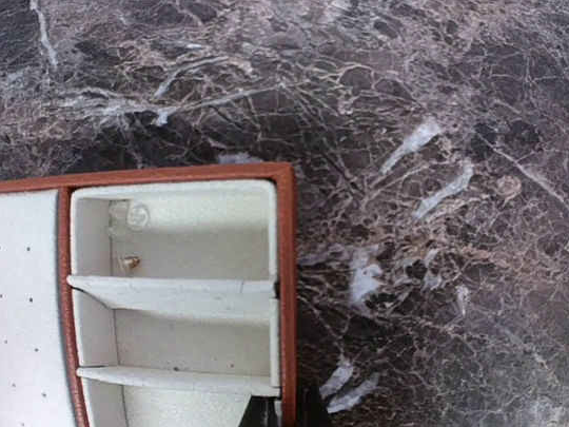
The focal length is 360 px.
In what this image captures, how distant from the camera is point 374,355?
0.317 ft

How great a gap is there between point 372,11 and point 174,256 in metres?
0.097

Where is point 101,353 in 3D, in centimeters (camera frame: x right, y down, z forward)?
(-5.2, 4.0, 8.9)

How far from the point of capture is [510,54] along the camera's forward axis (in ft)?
0.317

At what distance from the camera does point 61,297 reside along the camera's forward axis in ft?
0.266

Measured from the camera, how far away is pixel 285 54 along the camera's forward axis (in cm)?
10.3

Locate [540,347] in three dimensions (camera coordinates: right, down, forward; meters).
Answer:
(0.083, 0.043, 0.092)

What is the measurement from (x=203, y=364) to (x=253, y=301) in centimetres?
3.2

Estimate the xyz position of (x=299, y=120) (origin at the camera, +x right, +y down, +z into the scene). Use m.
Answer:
(0.004, -0.027, 0.102)

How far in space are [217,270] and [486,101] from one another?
9.6cm

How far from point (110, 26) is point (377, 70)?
9.5 centimetres

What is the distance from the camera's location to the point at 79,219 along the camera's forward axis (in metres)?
0.084

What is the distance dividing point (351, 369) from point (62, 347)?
82 mm

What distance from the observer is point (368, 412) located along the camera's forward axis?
0.314ft

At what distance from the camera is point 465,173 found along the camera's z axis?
97mm

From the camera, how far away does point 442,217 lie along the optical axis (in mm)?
97

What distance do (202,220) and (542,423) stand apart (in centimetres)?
13.4

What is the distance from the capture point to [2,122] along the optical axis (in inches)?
4.42
